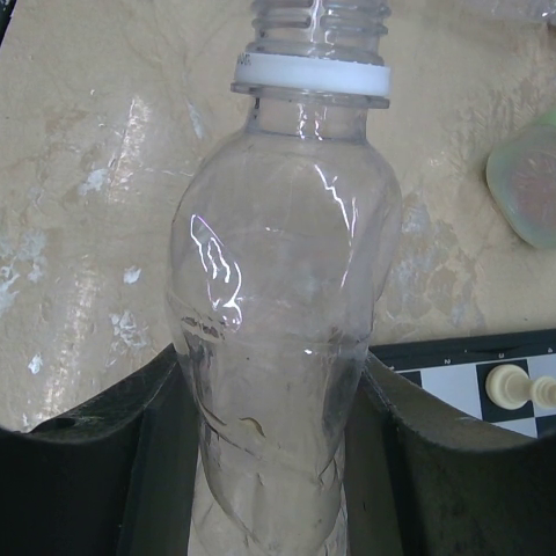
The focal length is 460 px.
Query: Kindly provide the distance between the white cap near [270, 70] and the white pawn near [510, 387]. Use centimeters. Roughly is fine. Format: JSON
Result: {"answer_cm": 24}
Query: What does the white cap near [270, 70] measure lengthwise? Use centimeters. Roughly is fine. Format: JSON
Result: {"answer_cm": 3}
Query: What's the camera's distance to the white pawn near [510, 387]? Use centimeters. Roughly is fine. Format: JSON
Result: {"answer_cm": 25}
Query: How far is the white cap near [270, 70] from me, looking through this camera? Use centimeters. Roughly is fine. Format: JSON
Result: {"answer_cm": 8}
